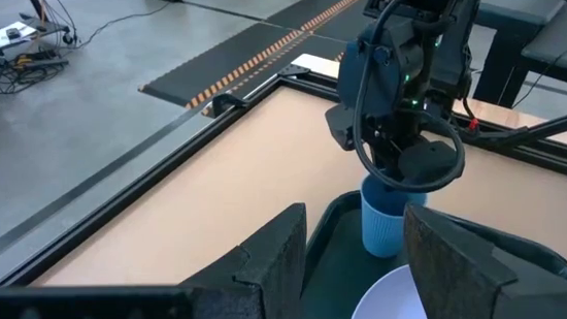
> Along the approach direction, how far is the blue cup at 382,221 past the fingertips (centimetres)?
29 cm
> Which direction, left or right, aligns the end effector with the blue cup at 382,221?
right
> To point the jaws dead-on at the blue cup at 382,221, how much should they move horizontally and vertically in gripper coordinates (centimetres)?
right 6 cm, down 17 cm
